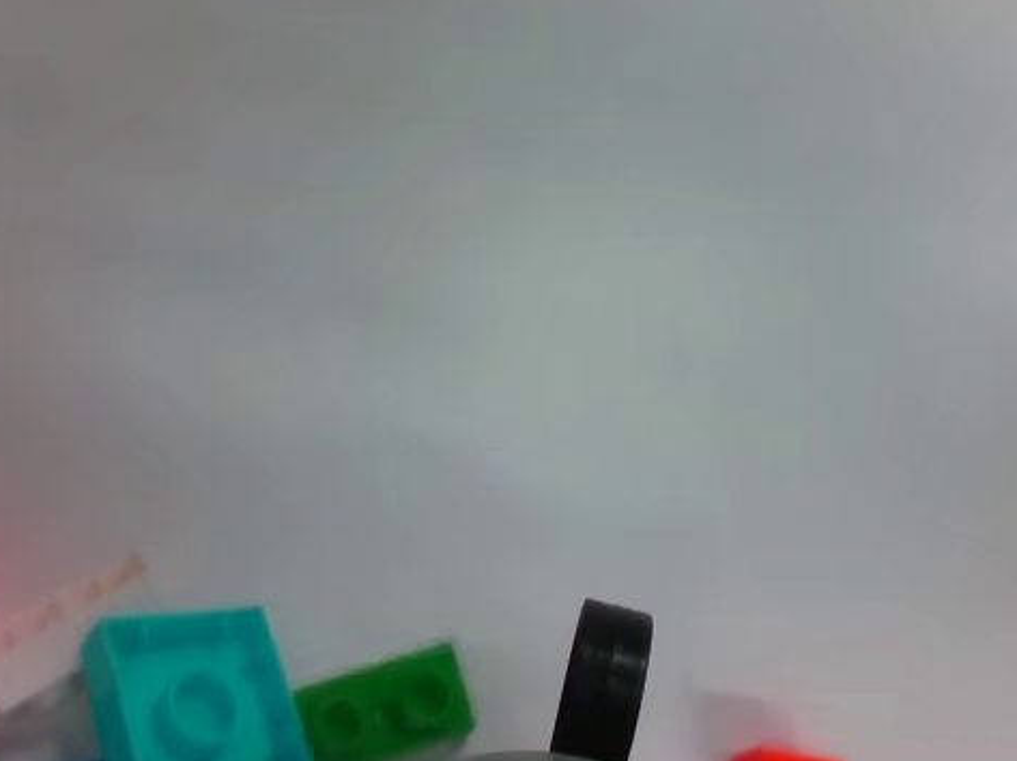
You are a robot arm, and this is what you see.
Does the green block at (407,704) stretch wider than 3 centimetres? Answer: No
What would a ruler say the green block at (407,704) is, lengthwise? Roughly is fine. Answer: 3 centimetres
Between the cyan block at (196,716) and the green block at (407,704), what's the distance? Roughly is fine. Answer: 4 centimetres
